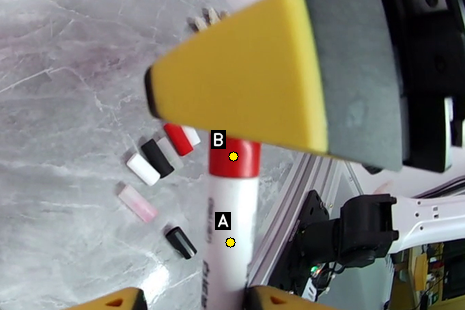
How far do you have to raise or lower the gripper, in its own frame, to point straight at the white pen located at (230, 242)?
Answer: Shift 0.027 meters up to line up.
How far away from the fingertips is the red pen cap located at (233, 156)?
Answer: 0.052 meters from the fingertips.
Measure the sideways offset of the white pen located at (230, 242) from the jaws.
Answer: 0.006 meters right, roughly.
